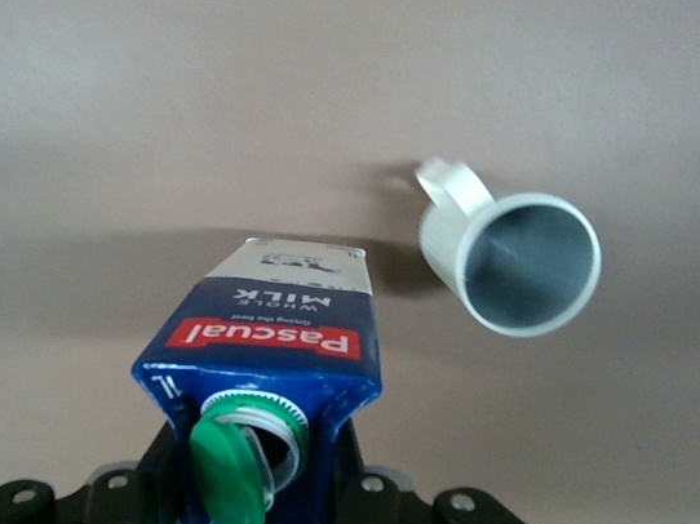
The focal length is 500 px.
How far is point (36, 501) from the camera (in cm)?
10.6
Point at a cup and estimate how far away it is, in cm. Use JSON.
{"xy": [517, 254], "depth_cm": 36.5}
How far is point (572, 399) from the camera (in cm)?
41.3
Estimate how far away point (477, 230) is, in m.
0.278
